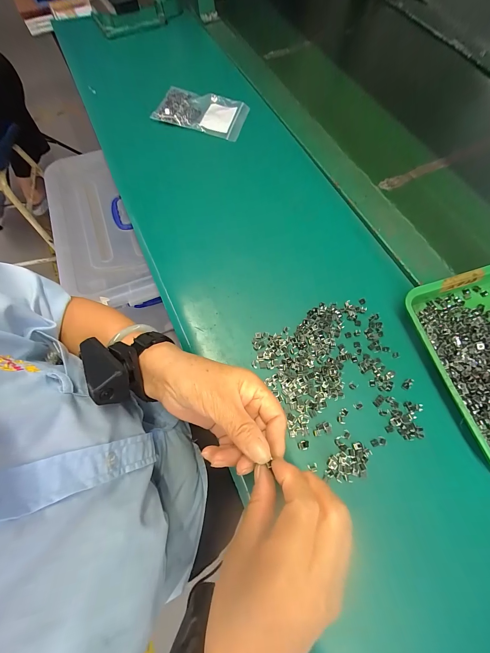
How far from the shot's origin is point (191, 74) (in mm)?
638

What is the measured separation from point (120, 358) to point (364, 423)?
0.251 m

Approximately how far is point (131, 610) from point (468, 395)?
0.351 metres

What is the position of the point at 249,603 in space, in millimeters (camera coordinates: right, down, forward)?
(2, 150, 141)

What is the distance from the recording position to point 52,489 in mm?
173

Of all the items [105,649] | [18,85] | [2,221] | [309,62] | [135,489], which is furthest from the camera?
[2,221]

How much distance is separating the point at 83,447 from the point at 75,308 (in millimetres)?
169

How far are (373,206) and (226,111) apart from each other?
310 mm

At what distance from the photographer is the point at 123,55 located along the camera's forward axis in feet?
1.976

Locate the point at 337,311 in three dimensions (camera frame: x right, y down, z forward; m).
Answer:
(0.113, -0.018, 0.320)

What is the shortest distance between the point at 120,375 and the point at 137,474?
101 millimetres

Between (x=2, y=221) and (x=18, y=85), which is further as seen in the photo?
(x=2, y=221)

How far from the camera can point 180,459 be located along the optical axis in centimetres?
37.9

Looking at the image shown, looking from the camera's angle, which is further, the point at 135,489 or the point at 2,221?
the point at 2,221

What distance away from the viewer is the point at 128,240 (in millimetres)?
813

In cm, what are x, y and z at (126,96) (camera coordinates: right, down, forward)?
(-30.9, -60.0, 68.1)

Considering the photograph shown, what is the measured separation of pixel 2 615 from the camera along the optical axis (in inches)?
5.23

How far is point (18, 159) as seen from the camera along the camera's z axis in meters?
1.037

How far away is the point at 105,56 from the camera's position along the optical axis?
61.4 cm

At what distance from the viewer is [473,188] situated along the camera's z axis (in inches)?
15.28

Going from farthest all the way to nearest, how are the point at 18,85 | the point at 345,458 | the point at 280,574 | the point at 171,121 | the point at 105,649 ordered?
the point at 18,85
the point at 171,121
the point at 345,458
the point at 105,649
the point at 280,574

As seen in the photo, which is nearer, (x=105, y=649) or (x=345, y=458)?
(x=105, y=649)

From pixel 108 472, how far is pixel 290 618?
0.159 meters
